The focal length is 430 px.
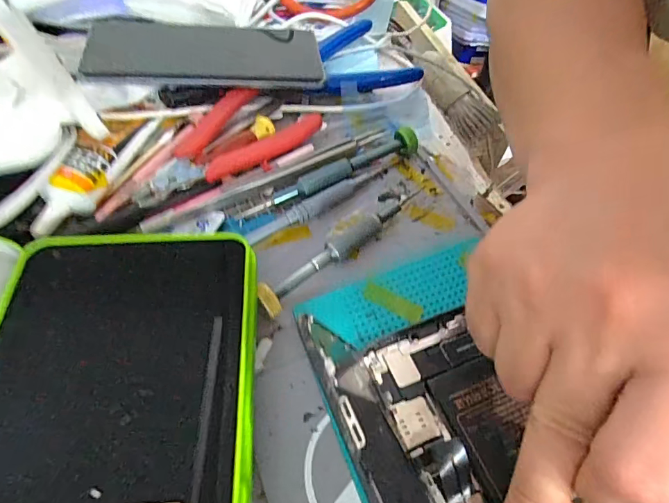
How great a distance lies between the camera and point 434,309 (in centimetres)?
21.5

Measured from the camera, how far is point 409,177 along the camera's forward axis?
274 mm

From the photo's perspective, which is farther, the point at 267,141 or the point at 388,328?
the point at 267,141

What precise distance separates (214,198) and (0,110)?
125mm

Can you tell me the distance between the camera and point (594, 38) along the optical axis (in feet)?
0.865

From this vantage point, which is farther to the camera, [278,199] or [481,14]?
[481,14]

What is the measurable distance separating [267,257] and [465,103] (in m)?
0.271

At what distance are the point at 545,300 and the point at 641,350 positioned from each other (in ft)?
0.091

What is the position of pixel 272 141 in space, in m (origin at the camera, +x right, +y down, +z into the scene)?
(-0.040, -0.070, 0.274)

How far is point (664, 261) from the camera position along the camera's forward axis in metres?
0.126

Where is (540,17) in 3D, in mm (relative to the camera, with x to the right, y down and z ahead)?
(138, -156, 286)

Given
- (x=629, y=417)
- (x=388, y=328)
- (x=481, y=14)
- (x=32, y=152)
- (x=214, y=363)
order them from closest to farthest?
1. (x=629, y=417)
2. (x=214, y=363)
3. (x=388, y=328)
4. (x=32, y=152)
5. (x=481, y=14)

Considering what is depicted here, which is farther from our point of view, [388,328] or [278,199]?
[278,199]

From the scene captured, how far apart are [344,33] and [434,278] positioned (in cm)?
23.7

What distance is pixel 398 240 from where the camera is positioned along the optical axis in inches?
9.75

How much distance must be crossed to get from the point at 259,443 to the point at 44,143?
204 millimetres

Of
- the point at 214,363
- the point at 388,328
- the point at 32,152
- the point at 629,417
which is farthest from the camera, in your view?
the point at 32,152

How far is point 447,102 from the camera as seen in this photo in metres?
0.408

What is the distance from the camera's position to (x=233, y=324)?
0.632 feet

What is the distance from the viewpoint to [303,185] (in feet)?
0.855

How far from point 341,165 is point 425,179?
5.5 centimetres

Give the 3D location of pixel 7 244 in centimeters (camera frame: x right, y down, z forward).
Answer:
(-14.9, -0.3, 19.6)

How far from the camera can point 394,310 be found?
0.708ft
